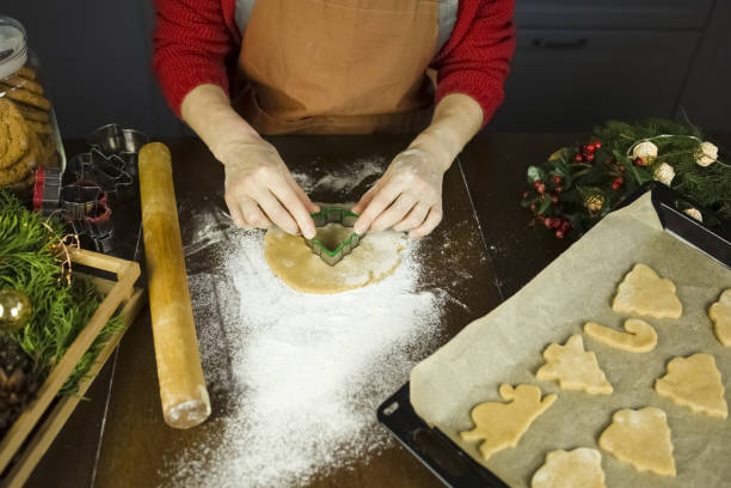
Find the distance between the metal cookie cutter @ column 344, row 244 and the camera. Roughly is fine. 1.3 m
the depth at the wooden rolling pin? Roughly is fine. 1.2 m
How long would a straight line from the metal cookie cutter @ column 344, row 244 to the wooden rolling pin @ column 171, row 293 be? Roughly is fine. 0.2 m
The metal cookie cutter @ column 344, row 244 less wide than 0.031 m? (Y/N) N
